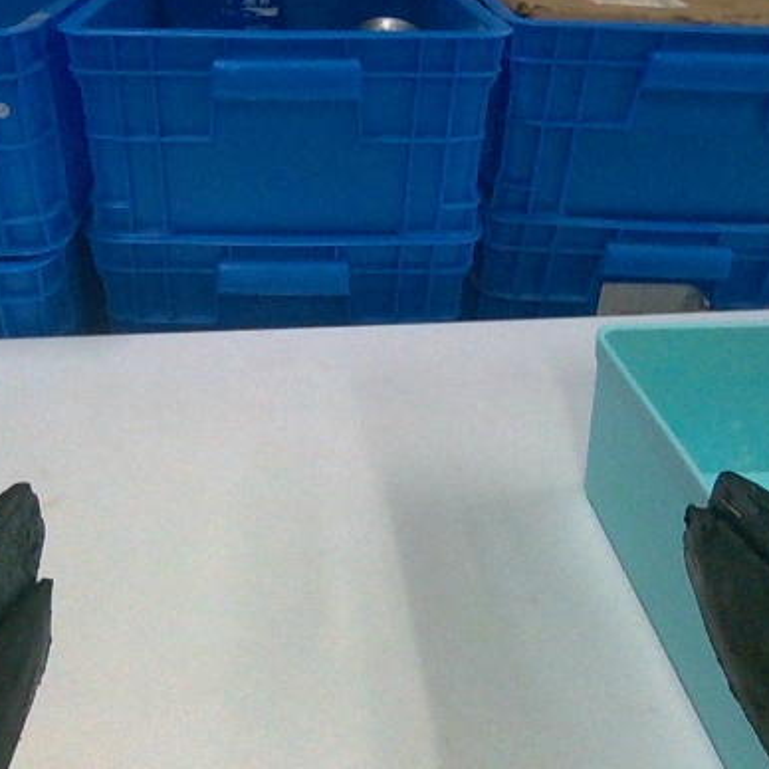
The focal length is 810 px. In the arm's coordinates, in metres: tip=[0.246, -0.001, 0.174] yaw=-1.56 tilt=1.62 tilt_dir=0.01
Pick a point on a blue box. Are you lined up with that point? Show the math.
Blue box: at (641, 452)
Where the gripper would land if lowered vertically: below the image
Offset right in the image ≈ 0.149 m
Offset up in the image ≈ 0.218 m
Image right, in the arm's axes = (cos(yaw), sin(yaw)) = (cos(-1.56), sin(-1.56)) = (0.011, -1.000)
Image up, in the arm's axes = (-sin(yaw), cos(yaw)) = (1.000, 0.011)
Move = offset right · image right + offset up · image up = 0.149 · (0.011, -1.000) + 0.218 · (1.000, 0.011) = (0.220, -0.147) m
Target = tip + move = (0.246, -0.001) + (0.220, -0.147) = (0.466, -0.148) m
Distance to move = √(0.220² + (-0.147)²) = 0.265 m
Lined up (within 0.02 m)? 0.265 ≥ 0.02, so no
